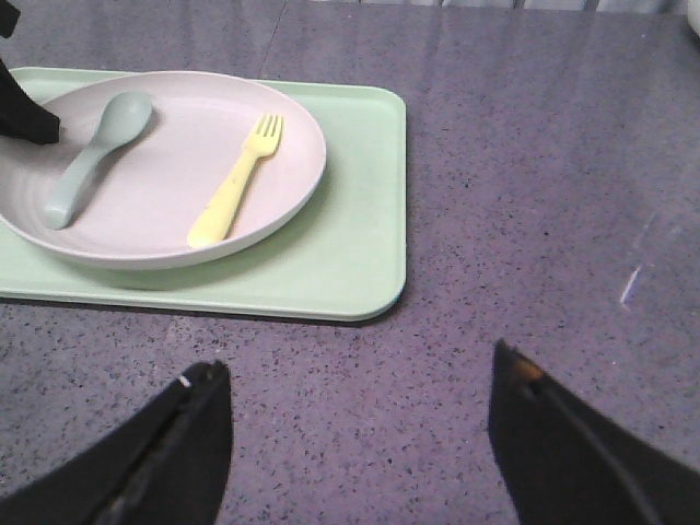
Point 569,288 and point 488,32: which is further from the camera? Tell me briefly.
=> point 488,32
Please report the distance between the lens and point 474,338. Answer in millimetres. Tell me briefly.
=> Looks like 304mm.
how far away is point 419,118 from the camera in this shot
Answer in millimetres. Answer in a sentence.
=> It's about 467mm away.
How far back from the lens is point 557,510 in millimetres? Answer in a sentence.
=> Point 557,510 sits about 83mm away.
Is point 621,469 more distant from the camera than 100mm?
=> nope
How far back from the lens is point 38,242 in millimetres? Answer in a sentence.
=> Point 38,242 sits about 314mm away.
